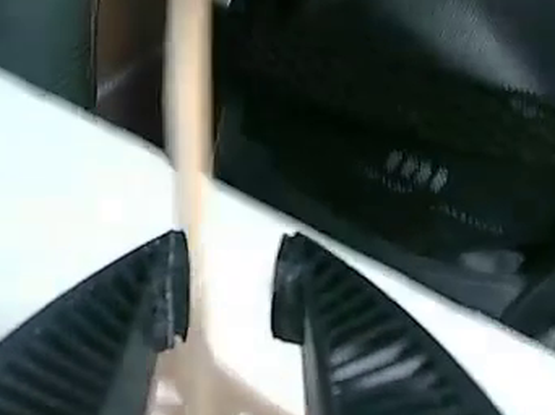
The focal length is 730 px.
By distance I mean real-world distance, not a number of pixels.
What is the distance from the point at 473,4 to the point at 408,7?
0.048 metres

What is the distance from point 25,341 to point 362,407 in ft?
0.148

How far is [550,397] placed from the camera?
0.410 meters

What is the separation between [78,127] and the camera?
0.465m

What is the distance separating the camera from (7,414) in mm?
88

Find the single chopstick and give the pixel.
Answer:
(189, 81)

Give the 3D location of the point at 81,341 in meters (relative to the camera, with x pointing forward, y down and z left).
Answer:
(0.101, 0.018, 0.027)

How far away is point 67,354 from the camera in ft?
0.322

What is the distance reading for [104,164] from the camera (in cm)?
44.9

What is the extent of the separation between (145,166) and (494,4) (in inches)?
11.63

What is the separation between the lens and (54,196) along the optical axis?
42.3 cm

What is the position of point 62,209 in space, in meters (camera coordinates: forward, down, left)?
(0.419, 0.002, 0.124)

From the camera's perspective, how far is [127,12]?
871mm

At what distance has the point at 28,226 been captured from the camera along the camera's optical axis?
0.406 metres
